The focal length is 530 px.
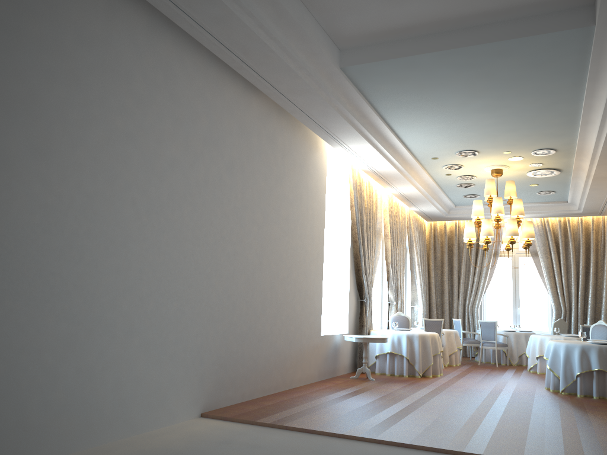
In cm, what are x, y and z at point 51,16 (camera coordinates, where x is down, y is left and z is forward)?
(-172, 205, 428)

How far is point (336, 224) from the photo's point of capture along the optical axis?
10.8 metres

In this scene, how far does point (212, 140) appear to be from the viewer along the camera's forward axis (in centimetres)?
631

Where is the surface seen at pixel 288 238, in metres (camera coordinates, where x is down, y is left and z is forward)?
(0.17, 0.22, 8.10)

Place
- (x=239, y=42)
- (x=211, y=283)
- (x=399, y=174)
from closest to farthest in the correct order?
(x=239, y=42) < (x=211, y=283) < (x=399, y=174)

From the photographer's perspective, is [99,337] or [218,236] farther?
[218,236]

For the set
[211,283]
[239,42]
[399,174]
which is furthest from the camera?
[399,174]

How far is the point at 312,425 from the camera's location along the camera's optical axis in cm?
557

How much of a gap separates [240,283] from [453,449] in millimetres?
3234

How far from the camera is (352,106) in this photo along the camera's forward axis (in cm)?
786

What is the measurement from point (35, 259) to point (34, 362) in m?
0.79

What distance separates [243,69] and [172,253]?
2.43 meters

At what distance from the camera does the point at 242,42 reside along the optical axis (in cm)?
572

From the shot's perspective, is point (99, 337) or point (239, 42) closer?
point (99, 337)

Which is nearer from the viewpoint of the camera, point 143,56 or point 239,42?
point 143,56

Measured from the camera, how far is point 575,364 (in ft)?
28.2

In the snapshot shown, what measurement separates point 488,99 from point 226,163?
3923mm

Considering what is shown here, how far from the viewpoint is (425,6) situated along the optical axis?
19.0 ft

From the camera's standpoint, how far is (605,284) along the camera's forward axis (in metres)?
14.1

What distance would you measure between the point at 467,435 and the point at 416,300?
983cm

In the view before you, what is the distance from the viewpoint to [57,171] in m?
4.29

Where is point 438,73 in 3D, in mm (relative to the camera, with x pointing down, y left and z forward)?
(-2009, -1763, 6840)

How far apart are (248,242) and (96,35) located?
3.20 meters
